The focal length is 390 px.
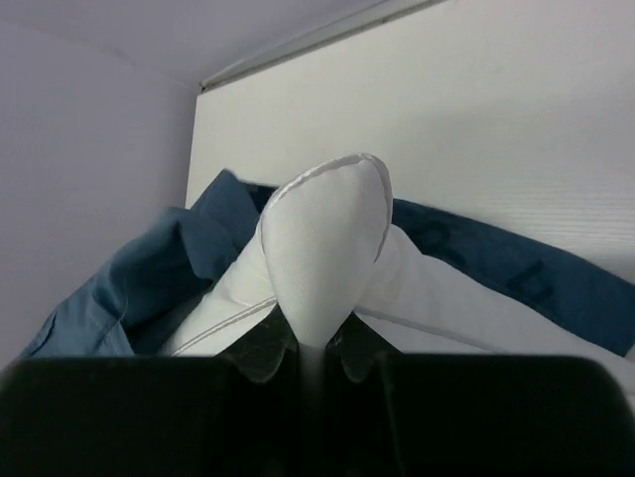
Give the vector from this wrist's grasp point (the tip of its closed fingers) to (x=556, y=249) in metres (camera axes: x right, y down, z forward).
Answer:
(0.191, -0.011, 0.157)

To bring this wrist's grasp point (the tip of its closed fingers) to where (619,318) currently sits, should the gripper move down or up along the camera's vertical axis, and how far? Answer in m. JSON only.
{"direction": "down", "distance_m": 0.035}

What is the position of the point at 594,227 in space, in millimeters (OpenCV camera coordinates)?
(218, -8, 300)

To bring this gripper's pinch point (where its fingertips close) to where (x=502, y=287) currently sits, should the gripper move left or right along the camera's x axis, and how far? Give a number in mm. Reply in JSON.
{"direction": "right", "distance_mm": 147}

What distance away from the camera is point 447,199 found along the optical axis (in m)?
0.39

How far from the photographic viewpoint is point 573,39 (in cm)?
32.4

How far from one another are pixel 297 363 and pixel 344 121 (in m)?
0.47

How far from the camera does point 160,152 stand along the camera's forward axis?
861 mm

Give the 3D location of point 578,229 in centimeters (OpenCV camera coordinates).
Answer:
(21.1, -0.6, 30.8)

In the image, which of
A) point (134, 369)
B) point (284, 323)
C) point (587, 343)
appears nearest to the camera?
point (134, 369)

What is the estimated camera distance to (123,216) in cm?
82.4

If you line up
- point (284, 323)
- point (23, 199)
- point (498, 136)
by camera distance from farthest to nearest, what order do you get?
point (23, 199)
point (498, 136)
point (284, 323)

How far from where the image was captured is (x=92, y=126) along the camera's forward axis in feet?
2.51

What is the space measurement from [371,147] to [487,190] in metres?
0.16

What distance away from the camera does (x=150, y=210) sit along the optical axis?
33.92 inches

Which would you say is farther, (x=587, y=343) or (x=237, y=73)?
(x=237, y=73)

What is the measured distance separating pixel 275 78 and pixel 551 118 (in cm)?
43.3

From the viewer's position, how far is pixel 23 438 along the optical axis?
30 mm

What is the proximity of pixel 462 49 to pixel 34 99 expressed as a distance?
723 mm

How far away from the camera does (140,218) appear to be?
0.85 m

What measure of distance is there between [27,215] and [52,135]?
0.504 ft

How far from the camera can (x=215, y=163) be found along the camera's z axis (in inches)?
29.46

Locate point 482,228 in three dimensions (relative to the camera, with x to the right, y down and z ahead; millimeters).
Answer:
(150, -8, 347)

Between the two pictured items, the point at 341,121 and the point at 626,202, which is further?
the point at 341,121

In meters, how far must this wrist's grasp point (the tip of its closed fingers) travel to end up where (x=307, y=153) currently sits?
0.43

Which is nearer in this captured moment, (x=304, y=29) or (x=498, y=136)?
(x=498, y=136)

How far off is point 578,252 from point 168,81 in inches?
33.10
